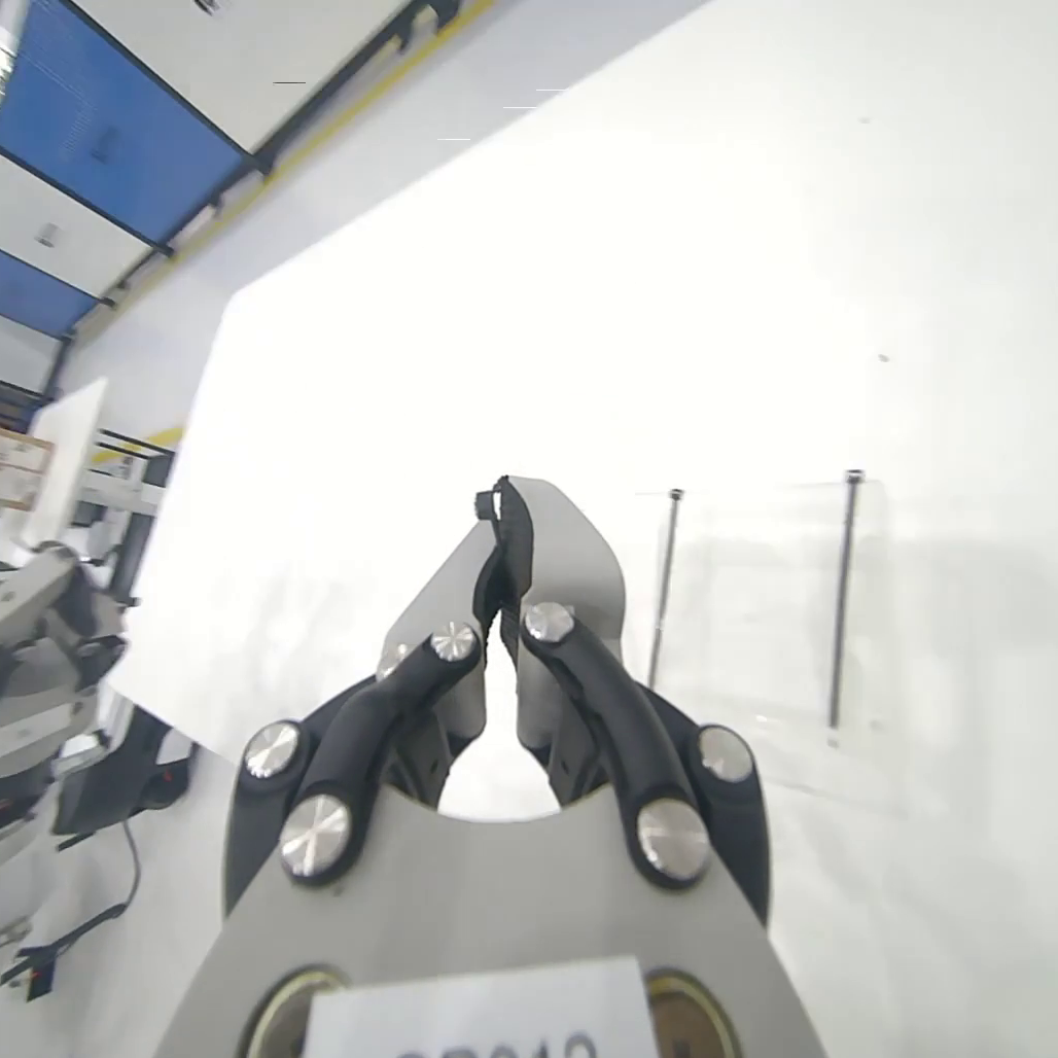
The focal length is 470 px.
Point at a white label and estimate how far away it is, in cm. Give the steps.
Location: (573, 1024)
Edges: (309, 1021), (650, 1021)
Size in pixels = 650 - 309 = 341 px
True size ~ 3.3 cm
Distance = focal length * true size / size in pixels = 470 * 3.3 / 341 = 4.5 cm
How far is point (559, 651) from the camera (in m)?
0.082
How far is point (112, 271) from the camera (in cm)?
322.3
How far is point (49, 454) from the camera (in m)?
1.450
